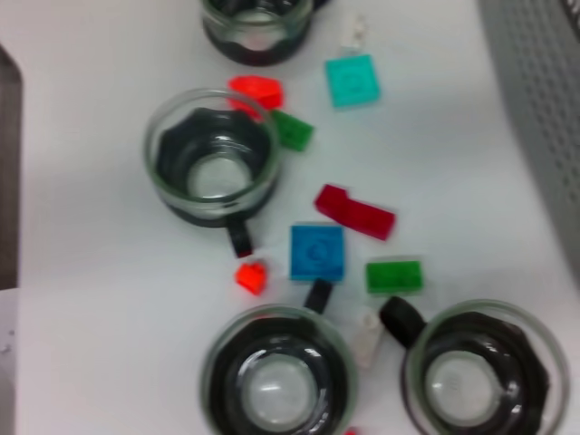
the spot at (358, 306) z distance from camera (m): 0.329
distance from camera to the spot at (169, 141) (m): 0.338
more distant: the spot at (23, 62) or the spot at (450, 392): spot at (23, 62)
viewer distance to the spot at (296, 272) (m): 0.330
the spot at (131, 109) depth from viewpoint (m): 0.379
